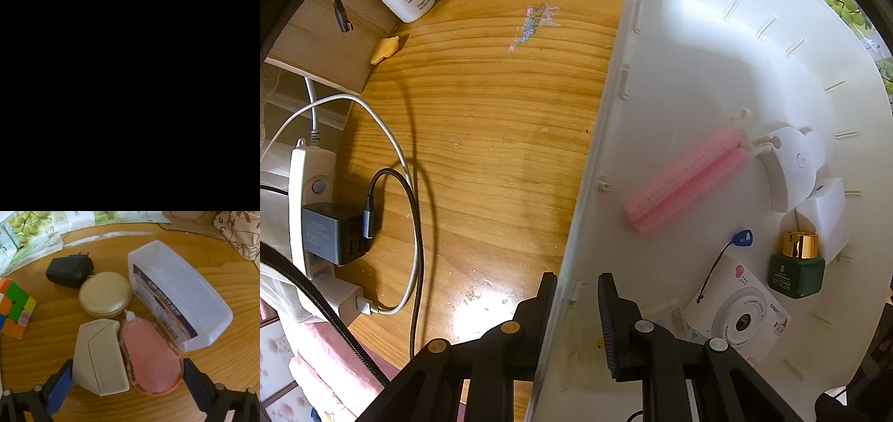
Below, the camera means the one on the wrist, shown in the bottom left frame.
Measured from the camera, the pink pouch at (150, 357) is 9.5 cm away.
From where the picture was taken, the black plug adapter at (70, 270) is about 12.9 cm away.
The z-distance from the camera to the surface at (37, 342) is 12.1 cm.
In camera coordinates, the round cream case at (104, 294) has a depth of 12.6 cm.
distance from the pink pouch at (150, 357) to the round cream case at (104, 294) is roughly 7.4 cm
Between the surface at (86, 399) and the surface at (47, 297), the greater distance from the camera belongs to the surface at (47, 297).
